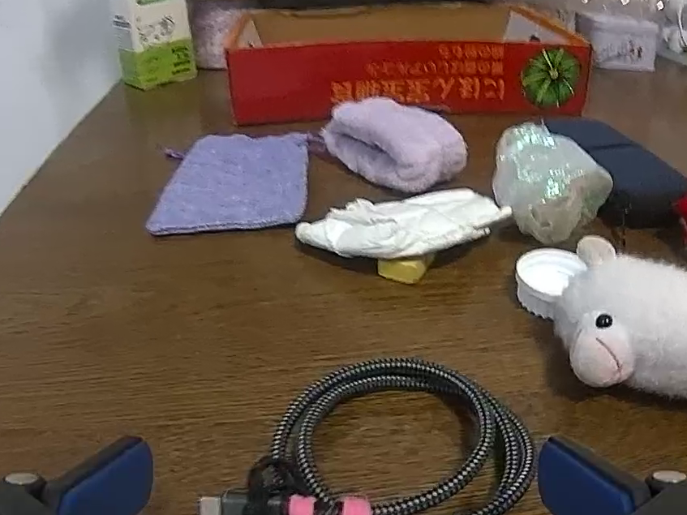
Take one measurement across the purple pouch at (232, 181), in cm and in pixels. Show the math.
Actual size ≈ 9.7 cm
Edge pixels: (165, 186), (307, 177)
Size in the image = √((307 − 165)² + (186 − 177)²) = 142 px
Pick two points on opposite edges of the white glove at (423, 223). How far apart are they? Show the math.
Actual size ≈ 11.4 cm
Edge pixels: (297, 238), (510, 214)
Size in the image = √((510 − 297)² + (238 − 214)²) = 214 px
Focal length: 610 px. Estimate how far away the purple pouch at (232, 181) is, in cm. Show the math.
Depth = focal length × actual size ÷ size in the image = 610 × 9.7 ÷ 142 = 41.7 cm
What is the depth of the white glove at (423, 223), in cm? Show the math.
Depth = focal length × actual size ÷ size in the image = 610 × 11.4 ÷ 214 = 32.5 cm
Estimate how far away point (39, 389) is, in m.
0.246
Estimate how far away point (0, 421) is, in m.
0.229
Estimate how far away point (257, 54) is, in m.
0.468
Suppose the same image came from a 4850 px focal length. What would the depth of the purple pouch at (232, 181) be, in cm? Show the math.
Depth = focal length × actual size ÷ size in the image = 4850 × 9.7 ÷ 142 = 331.3 cm
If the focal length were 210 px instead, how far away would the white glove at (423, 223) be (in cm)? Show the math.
Depth = focal length × actual size ÷ size in the image = 210 × 11.4 ÷ 214 = 11.2 cm
